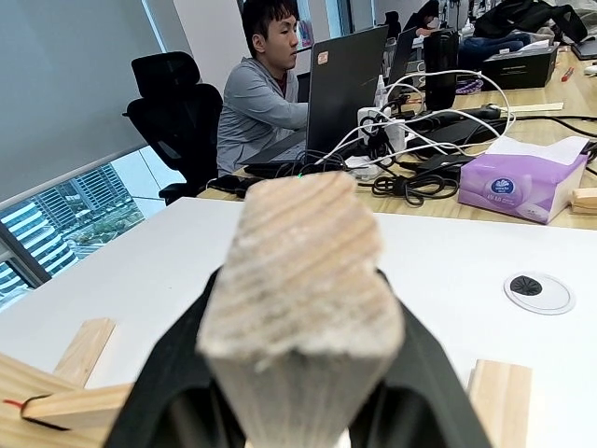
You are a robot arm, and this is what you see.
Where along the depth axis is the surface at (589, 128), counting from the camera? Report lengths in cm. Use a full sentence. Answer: The surface at (589, 128) has a depth from the camera of 51.7 cm.
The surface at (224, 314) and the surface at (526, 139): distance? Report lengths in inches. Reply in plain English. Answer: Straight-line distance, the surface at (224, 314) to the surface at (526, 139): 27.1 in.
